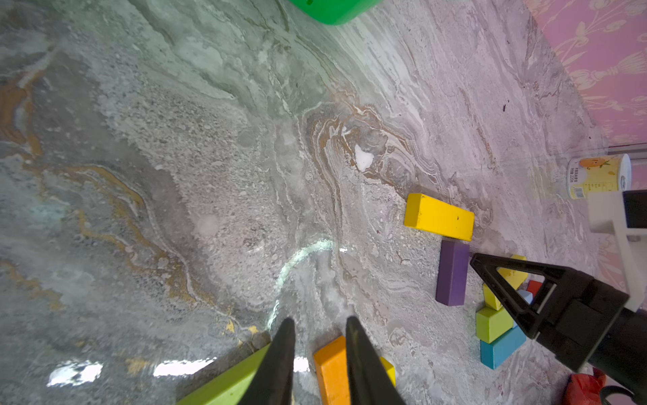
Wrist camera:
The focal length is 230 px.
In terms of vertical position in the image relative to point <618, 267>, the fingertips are further down.
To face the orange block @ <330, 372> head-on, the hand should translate 0.007 m to the right and 0.086 m down.
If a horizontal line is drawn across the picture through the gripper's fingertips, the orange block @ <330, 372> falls below it.
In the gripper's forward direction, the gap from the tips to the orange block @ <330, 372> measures 0.029 m.
